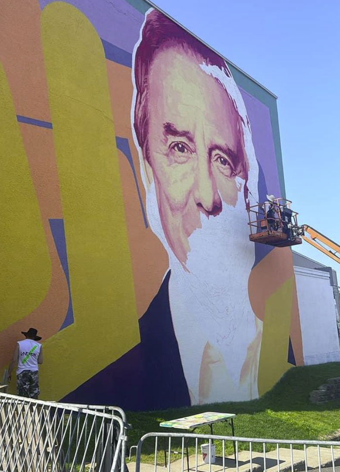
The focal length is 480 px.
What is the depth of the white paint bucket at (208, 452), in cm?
639.5
